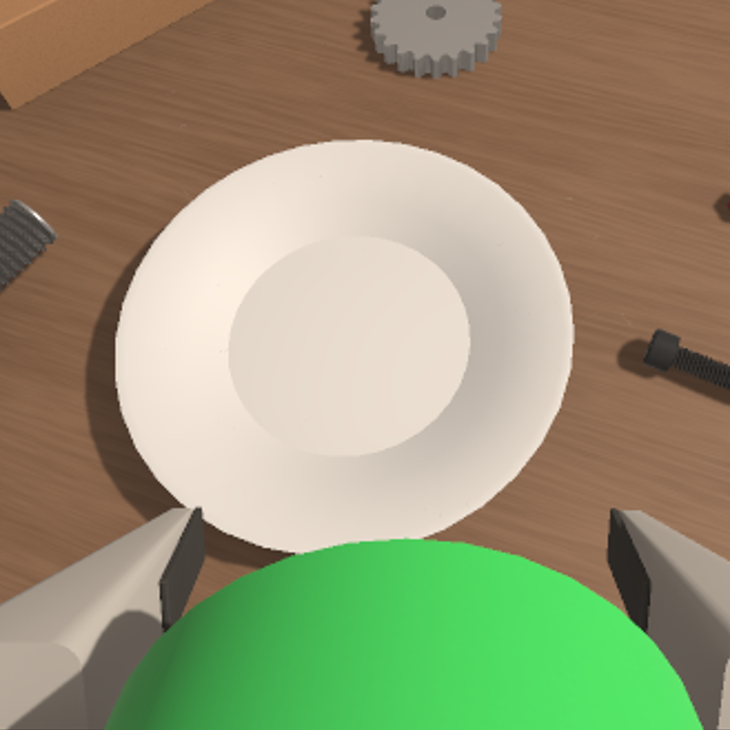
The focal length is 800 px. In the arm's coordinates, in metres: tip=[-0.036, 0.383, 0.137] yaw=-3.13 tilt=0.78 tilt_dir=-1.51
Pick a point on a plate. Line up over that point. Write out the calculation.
Plate: pixel (345, 347)
Where the gripper would land if lowered vertically: (420, 605)
Error right in the image ~ -0.025 m
Error up in the image ~ 0.077 m
Image right, in the arm's axes = (cos(yaw), sin(yaw)) = (cos(-3.13), sin(-3.13)) = (-1.000, -0.012)
Image up, in the arm's axes = (-sin(yaw), cos(yaw)) = (0.012, -1.000)
Move = error right * image right + error up * image up = -0.025 * (-1.000, -0.012) + 0.077 * (0.012, -1.000) = (0.026, -0.077) m
Target = tip + move = (-0.036, 0.383) + (0.026, -0.077) = (-0.010, 0.306) m
Length of the move = sqrt(0.026**2 + (-0.077)**2) = 0.081 m
Lined up to begin with (within 0.02 m)? 0.081 >= 0.02, so no
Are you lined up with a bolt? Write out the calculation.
Bolt: pixel (697, 365)
Where the gripper would land if lowered vertically: (420, 605)
Error right in the image ~ 0.086 m
Error up in the image ~ 0.068 m
Image right, in the arm's axes = (cos(yaw), sin(yaw)) = (cos(-3.13), sin(-3.13)) = (-1.000, -0.012)
Image up, in the arm's axes = (-sin(yaw), cos(yaw)) = (0.012, -1.000)
Move = error right * image right + error up * image up = 0.086 * (-1.000, -0.012) + 0.068 * (0.012, -1.000) = (-0.085, -0.069) m
Target = tip + move = (-0.036, 0.383) + (-0.085, -0.069) = (-0.121, 0.314) m
Length of the move = sqrt((-0.085)**2 + (-0.069)**2) = 0.109 m
Lined up (within 0.02 m)? 0.109 >= 0.02, so no
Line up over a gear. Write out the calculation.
Gear: pixel (436, 23)
Where the gripper would land if lowered vertically: (420, 605)
Error right in the image ~ 0.006 m
Error up in the image ~ 0.219 m
Image right, in the arm's axes = (cos(yaw), sin(yaw)) = (cos(-3.13), sin(-3.13)) = (-1.000, -0.012)
Image up, in the arm's axes = (-sin(yaw), cos(yaw)) = (0.012, -1.000)
Move = error right * image right + error up * image up = 0.006 * (-1.000, -0.012) + 0.219 * (0.012, -1.000) = (-0.003, -0.219) m
Target = tip + move = (-0.036, 0.383) + (-0.003, -0.219) = (-0.039, 0.164) m
Length of the move = sqrt((-0.003)**2 + (-0.219)**2) = 0.219 m
Lined up to begin with (within 0.02 m)? 0.219 >= 0.02, so no
